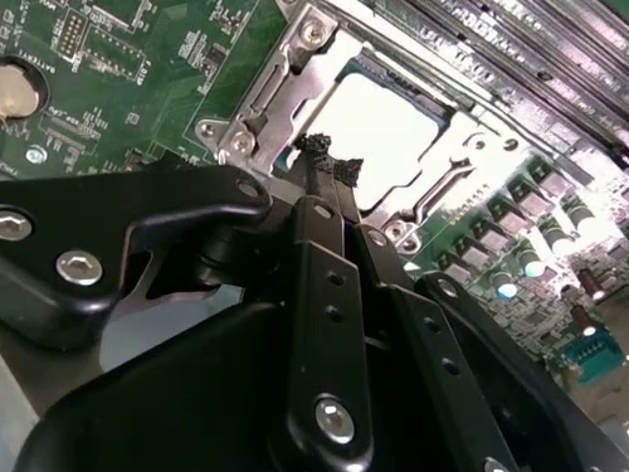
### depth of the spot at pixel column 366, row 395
2.8 inches

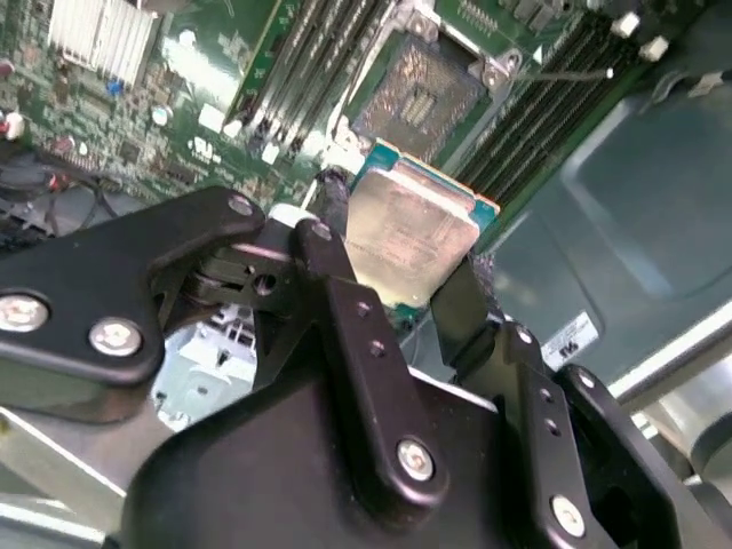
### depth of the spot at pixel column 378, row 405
2.6 inches

